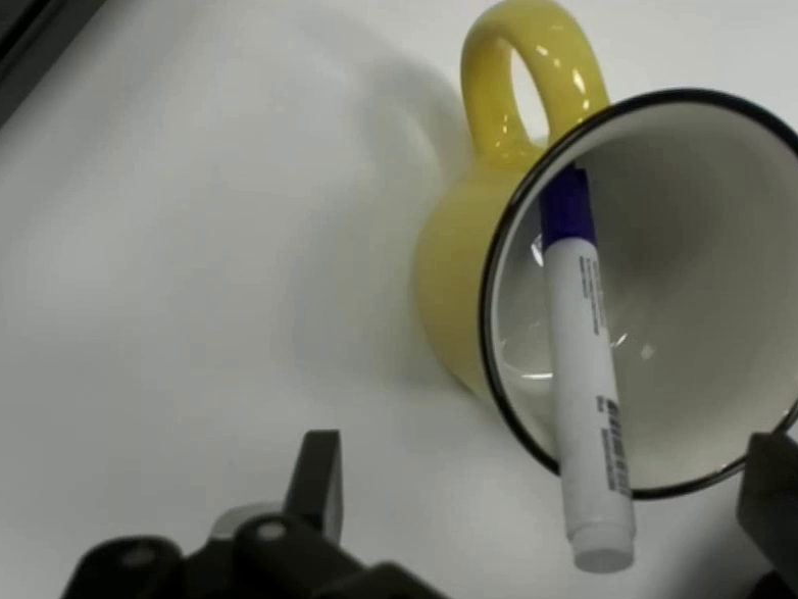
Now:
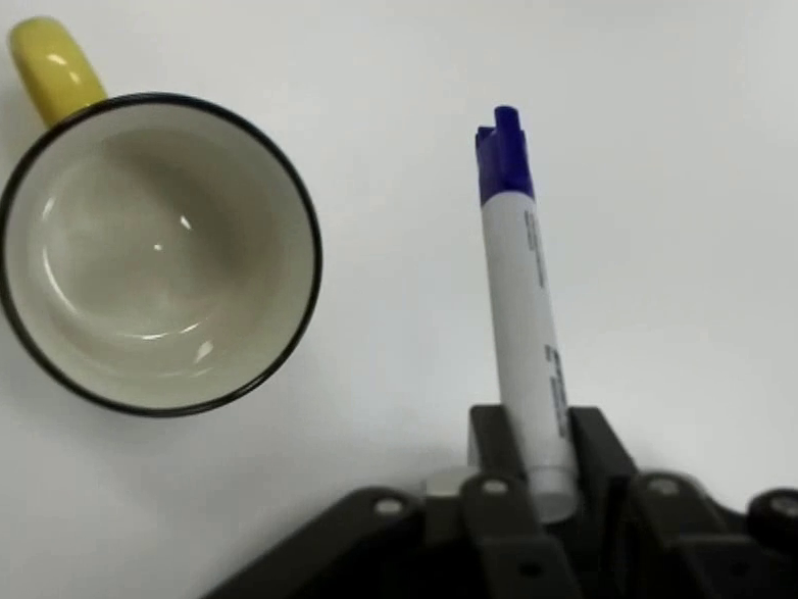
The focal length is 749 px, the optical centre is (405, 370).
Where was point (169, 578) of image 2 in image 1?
out of view
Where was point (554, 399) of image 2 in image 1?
moved
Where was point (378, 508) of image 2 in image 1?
on the gripper
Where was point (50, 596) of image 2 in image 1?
out of view
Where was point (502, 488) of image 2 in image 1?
on the gripper
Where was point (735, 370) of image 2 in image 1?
out of view
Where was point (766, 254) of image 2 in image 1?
out of view
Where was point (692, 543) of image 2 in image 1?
on the gripper
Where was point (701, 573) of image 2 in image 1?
on the gripper
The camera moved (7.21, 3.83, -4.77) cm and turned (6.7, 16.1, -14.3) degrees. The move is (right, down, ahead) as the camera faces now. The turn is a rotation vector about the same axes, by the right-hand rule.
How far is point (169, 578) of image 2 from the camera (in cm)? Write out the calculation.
In image 1: out of view, so can't triangulate
Depth ≈ 33.6 cm
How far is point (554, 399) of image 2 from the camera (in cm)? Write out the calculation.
In image 1: it moved, so can't triangulate
Depth ≈ 16.3 cm
